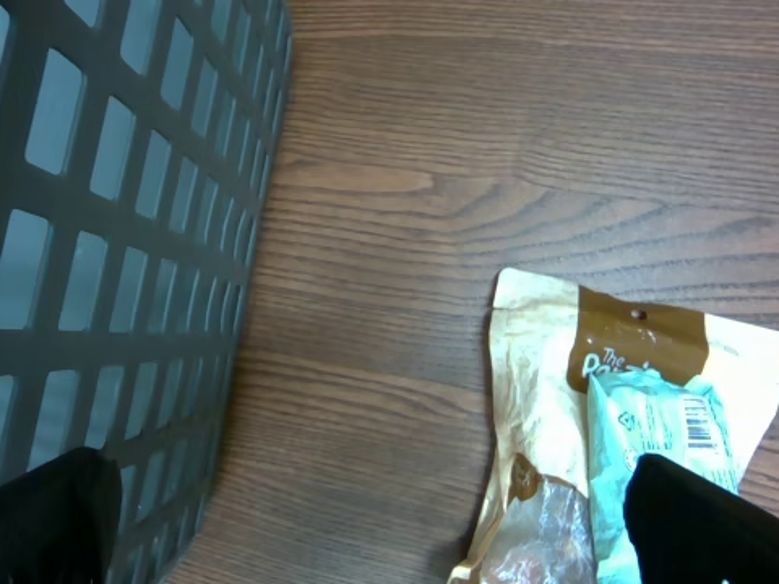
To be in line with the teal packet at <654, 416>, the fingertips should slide 138 mm right.
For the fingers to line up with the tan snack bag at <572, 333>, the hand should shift 109 mm right.
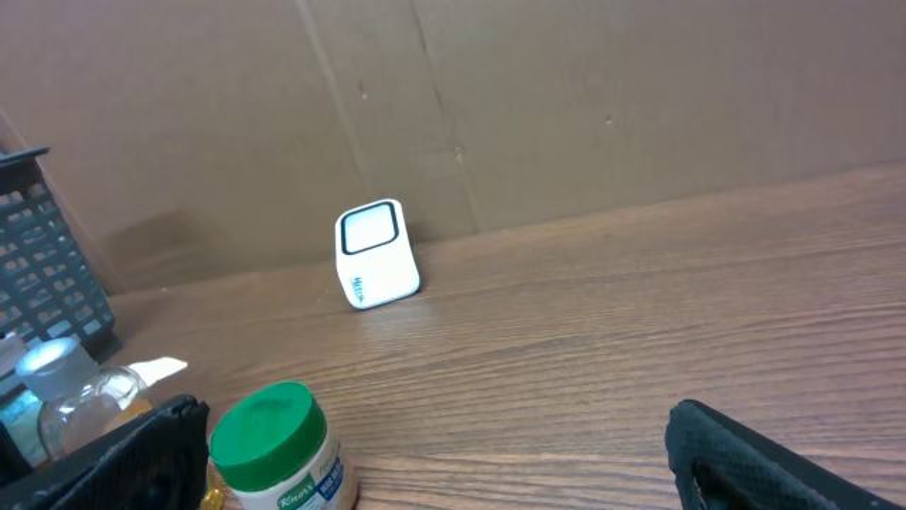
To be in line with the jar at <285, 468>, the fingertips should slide 93 mm left.
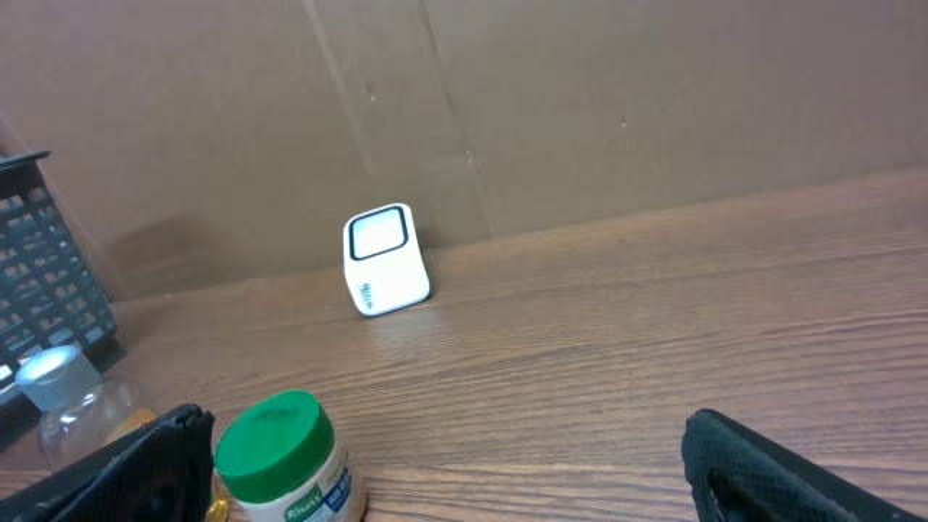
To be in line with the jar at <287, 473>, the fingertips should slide 95 mm left.
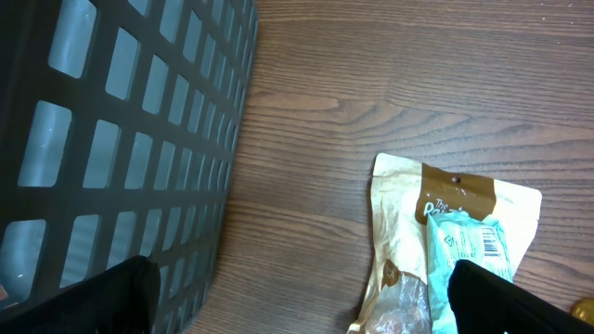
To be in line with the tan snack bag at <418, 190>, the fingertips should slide 109 mm right.
